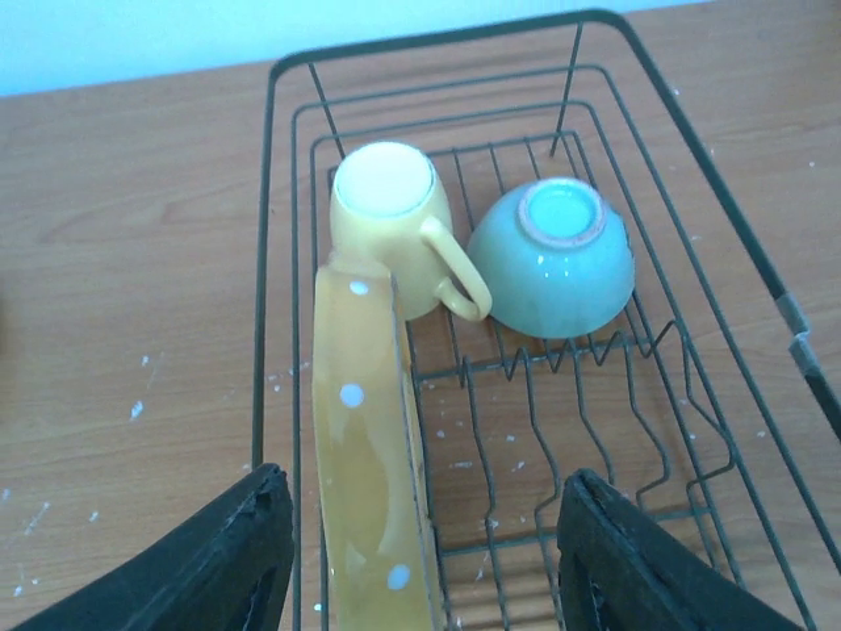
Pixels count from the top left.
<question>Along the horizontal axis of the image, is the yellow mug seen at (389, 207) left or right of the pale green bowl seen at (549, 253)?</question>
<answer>Left.</answer>
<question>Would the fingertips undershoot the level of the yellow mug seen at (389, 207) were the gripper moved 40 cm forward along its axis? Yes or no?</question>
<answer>No.</answer>
